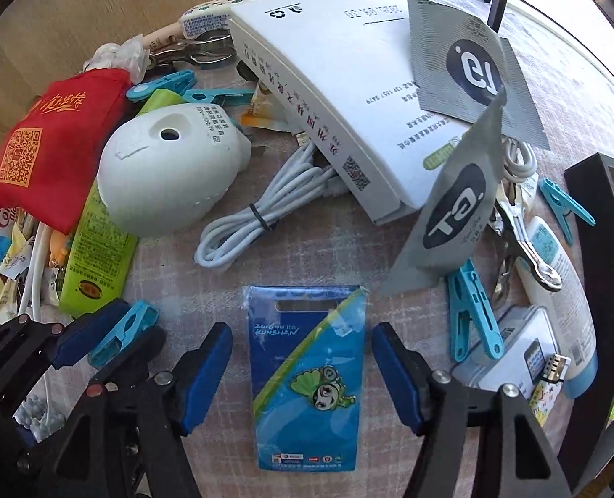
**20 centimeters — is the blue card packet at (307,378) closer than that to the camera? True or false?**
true

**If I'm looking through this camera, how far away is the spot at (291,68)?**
7.6 centimeters

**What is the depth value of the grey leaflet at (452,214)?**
7.9 centimeters

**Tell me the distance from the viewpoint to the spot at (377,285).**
12.2 centimeters

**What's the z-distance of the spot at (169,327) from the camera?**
12.3 centimeters

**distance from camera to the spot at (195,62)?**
13.6 centimeters

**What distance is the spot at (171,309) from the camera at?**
12.4 centimeters

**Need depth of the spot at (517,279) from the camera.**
11.7 centimeters

